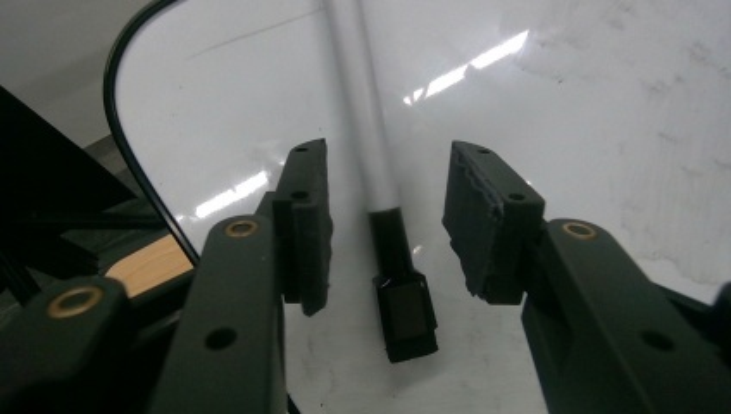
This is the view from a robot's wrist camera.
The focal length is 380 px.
How far is it from pixel (x=461, y=304) over to the marker at (x=380, y=173)?
=> ~5.0 centimetres
If you measured from the camera, would pixel (x=118, y=50) or pixel (x=621, y=207) be closer?
=> I'd say pixel (x=118, y=50).
I need to know if the marker at (x=380, y=173) is closer than 20 centimetres to the camera.
=> Yes
Calculate the distance from pixel (x=621, y=207) to pixel (x=118, y=50).
=> Around 16.4 centimetres, point to point.
